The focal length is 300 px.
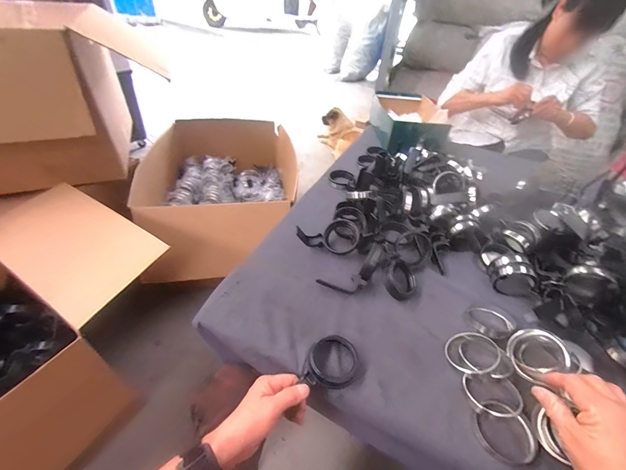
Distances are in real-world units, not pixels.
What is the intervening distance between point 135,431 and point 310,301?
24.78 inches

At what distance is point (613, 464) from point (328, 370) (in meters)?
0.285

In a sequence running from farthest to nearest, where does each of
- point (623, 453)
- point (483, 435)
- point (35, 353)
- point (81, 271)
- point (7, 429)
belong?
point (81, 271) → point (35, 353) → point (7, 429) → point (483, 435) → point (623, 453)

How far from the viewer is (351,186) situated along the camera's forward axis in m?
0.759

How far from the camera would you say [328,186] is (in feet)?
2.548

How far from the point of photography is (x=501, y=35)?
3.708 ft

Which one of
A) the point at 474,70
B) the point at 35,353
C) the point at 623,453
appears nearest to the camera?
the point at 623,453

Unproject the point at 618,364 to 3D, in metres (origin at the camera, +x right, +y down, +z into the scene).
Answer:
(0.454, 0.193, 0.428)

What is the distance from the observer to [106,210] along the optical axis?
887 millimetres

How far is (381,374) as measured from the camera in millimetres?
413

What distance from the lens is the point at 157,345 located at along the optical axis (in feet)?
2.914

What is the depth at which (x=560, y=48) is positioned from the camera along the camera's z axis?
101.3cm

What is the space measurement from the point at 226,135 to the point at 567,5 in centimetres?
129.3

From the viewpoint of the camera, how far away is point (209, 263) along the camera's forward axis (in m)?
0.969

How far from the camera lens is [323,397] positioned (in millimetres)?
400

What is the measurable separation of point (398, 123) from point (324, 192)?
359 millimetres

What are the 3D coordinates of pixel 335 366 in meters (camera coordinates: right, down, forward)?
(0.032, 0.186, 0.414)

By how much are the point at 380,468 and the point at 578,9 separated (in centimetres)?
141.2

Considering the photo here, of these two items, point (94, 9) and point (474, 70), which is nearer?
point (94, 9)

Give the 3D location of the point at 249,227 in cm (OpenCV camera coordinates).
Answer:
(-21.2, -2.3, 99.7)

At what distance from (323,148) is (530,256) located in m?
1.691

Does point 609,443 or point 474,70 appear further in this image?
point 474,70

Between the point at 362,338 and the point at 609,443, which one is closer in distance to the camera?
the point at 609,443
